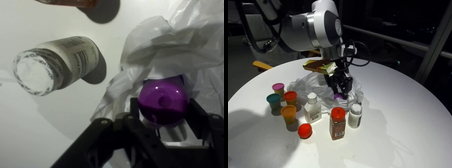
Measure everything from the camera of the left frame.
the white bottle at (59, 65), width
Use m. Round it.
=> I'd estimate 0.04 meters.
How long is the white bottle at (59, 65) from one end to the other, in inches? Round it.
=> It measures roughly 4 inches.
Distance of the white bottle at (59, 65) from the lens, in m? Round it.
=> Looks like 0.14 meters.
